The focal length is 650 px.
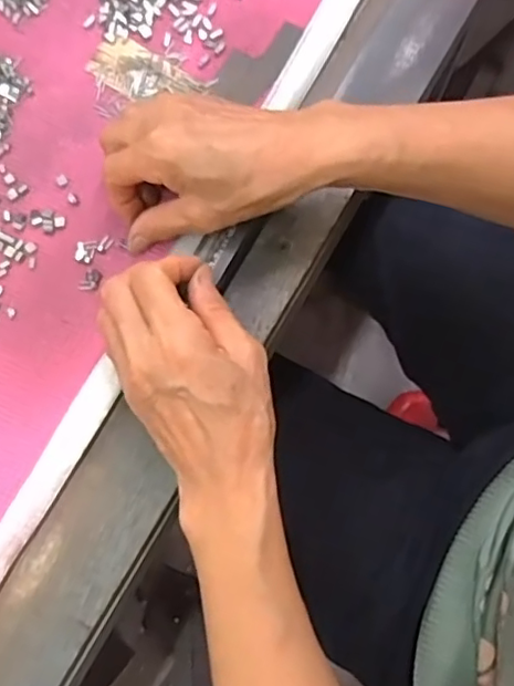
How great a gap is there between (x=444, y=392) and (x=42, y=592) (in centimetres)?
39.7

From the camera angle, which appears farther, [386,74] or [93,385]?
[386,74]

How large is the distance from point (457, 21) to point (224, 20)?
15.3 centimetres

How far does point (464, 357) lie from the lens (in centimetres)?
57.7

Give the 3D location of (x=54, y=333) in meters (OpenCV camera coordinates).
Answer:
(-0.124, -0.005, 0.386)

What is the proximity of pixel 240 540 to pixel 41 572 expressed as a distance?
0.132 meters

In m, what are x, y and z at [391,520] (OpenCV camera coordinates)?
(0.106, 0.142, 0.522)

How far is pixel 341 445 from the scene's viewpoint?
56.5cm

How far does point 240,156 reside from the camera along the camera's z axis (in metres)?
0.333

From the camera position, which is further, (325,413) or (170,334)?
(325,413)

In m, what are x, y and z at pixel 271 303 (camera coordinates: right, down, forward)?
(0.008, -0.024, 0.404)

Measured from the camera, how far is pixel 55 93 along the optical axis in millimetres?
426

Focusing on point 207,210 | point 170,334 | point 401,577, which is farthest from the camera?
point 401,577

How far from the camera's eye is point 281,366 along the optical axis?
63.8cm

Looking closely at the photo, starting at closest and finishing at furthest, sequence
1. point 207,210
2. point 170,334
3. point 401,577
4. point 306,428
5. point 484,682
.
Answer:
point 170,334
point 207,210
point 484,682
point 401,577
point 306,428

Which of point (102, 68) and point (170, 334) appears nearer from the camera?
point (170, 334)

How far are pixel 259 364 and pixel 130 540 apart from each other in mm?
132

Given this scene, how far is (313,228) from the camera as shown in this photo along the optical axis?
0.414m

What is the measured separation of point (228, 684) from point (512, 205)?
0.957ft

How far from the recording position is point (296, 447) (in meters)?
0.564

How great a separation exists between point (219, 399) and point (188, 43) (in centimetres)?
25.7

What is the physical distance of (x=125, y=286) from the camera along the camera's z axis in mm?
330

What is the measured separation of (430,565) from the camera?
487mm
